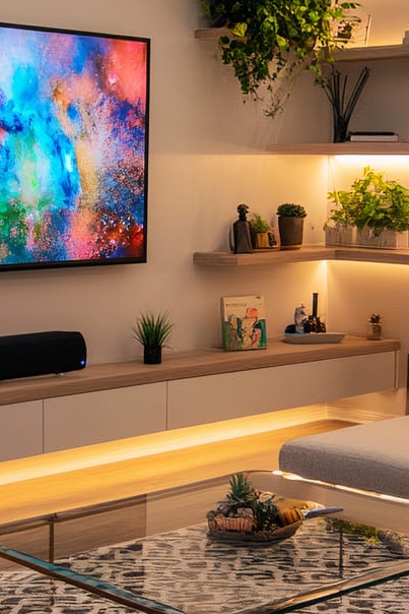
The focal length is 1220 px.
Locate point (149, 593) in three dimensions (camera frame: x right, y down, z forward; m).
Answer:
(-0.13, 0.65, 2.78)

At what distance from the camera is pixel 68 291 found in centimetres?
553

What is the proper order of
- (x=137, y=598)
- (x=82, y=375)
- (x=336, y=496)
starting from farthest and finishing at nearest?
(x=82, y=375)
(x=336, y=496)
(x=137, y=598)

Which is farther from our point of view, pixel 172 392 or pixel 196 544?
pixel 172 392

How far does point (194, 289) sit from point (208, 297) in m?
0.12

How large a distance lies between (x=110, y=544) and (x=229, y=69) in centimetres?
357

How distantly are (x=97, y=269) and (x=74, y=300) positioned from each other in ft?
0.62

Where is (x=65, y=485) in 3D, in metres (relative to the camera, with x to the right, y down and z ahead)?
(-0.60, 0.77, 5.25)

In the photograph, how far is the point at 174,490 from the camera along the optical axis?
12.3 ft

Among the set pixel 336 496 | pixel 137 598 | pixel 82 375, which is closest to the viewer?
pixel 137 598

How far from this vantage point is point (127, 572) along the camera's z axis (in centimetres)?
294

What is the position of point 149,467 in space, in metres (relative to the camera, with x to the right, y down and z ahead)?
(-0.25, 0.74, 5.65)

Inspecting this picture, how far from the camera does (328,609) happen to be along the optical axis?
3787 millimetres

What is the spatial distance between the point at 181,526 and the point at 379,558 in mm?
581

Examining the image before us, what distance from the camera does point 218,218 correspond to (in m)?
6.26

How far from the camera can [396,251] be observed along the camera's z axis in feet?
20.8

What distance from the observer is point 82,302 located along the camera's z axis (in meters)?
5.60

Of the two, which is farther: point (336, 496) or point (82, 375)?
point (82, 375)

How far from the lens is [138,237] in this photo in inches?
226

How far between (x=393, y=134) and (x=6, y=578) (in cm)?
344

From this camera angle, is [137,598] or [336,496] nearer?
[137,598]

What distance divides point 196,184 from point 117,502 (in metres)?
2.81

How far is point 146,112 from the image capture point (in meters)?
5.70
